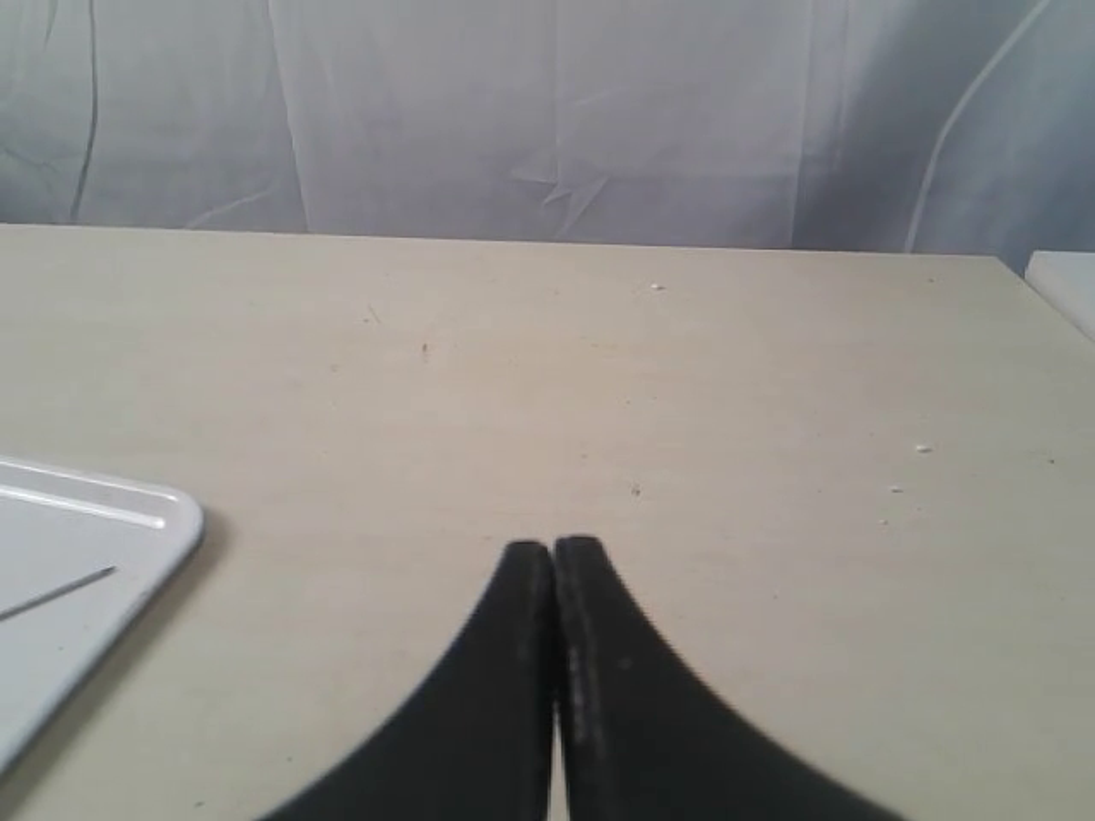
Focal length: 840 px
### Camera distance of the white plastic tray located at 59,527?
0.386 metres from the camera.

